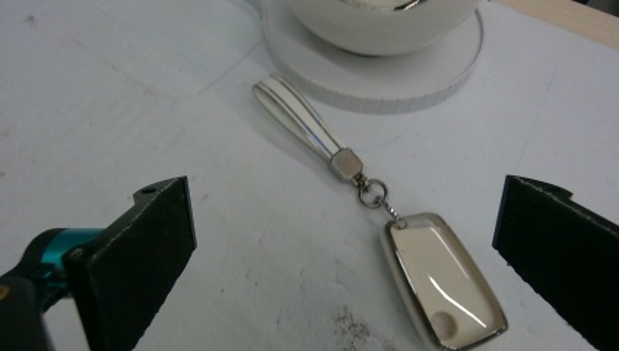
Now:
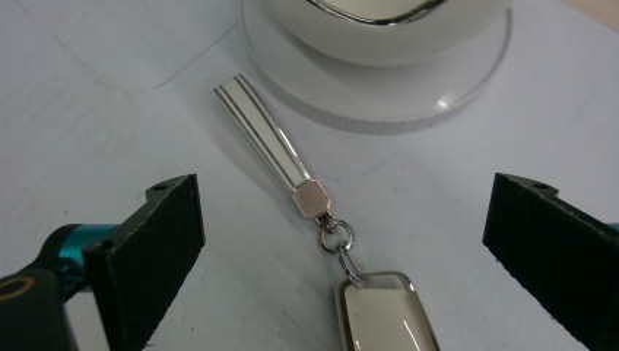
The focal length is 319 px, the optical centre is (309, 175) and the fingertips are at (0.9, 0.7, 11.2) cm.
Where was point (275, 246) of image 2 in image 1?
[320, 208]
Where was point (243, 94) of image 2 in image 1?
[280, 85]
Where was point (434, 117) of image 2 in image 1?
[436, 94]
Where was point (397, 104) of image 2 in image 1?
[405, 86]
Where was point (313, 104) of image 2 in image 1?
[338, 91]
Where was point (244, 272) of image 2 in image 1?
[296, 231]
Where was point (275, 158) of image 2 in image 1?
[314, 133]
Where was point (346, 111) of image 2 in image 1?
[366, 94]
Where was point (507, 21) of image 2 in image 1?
[479, 21]
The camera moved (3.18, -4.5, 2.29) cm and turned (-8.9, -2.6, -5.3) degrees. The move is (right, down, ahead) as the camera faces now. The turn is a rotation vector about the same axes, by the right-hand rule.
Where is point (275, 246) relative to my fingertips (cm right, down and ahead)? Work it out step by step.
Same point in image 1: (320, 208)
Lens distortion: small
Corrected for the turn = (320, 208) rotated by (8.9, 2.6, 5.3) degrees = (334, 160)
Shift in y = 160 - 246 = -86 px
Pixels from centre = 160 - 175 = -15 px
Depth = (focal length * move down - pixels from centre * move ahead) / shift = (319 * (-4.5) - (-15) * 2.29) / (-86) = (-1435.5 - (-34.35)) / (-86) = -1401.15 / (-86) = 16.3 cm
Right of the camera = (x - centre x) * depth / focal length = (275 - 309) * 16.3 / 319 = -1.7 cm
Down from the camera = (y - centre y) * depth / focal length = (246 - 175) * 16.3 / 319 = 3.6 cm
From the fingertips = (right, down, depth) - fingertips = (-1.7, 3.6, 16.3) - (0.9, 0.7, 11.2) = (-2.6, 2.9, 5.1) cm
Between the fingers? no
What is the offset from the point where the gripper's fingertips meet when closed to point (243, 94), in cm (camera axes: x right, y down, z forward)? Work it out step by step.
Same point in image 1: (280, 85)
Lens distortion: small
Corrected for the turn = (280, 85) rotated by (8.9, 2.6, 5.3) degrees = (305, 27)
Shift in y = 27 - 94 = -67 px
Pixels from centre = 27 - 175 = -148 px
Depth = (focal length * move down - pixels from centre * move ahead) / shift = (319 * (-4.5) - (-148) * 2.29) / (-67) = (-1435.5 - (-338.92)) / (-67) = -1096.58 / (-67) = 16.4 cm
Right of the camera = (x - centre x) * depth / focal length = (243 - 309) * 16.4 / 319 = -3.4 cm
Down from the camera = (y - centre y) * depth / focal length = (94 - 175) * 16.4 / 319 = -4.2 cm
From the fingertips = (right, down, depth) - fingertips = (-3.4, -4.2, 16.4) - (0.9, 0.7, 11.2) = (-4.3, -4.9, 5.2) cm
Between the fingers? no
